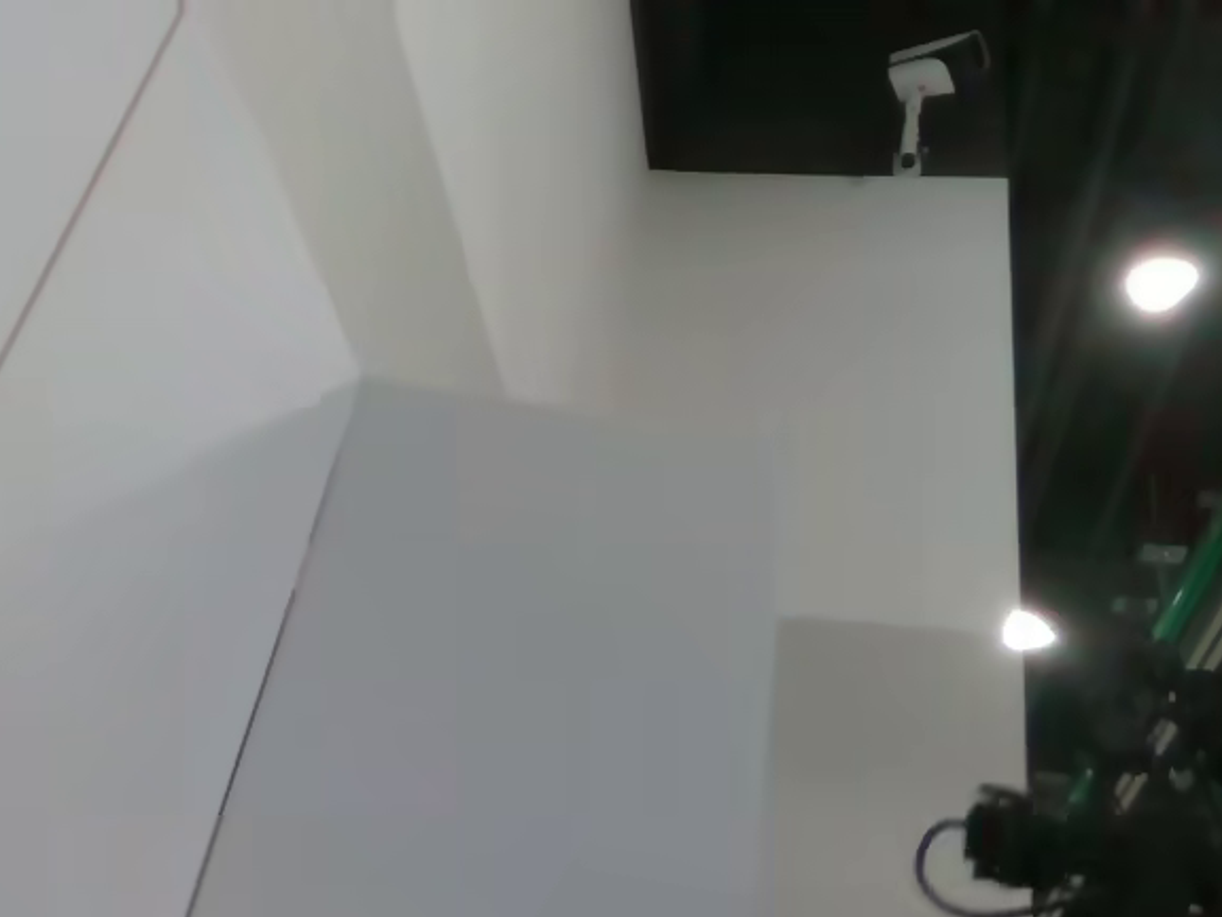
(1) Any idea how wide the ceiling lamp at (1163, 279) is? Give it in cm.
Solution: 20.3
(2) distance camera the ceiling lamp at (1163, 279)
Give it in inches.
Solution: 142.0
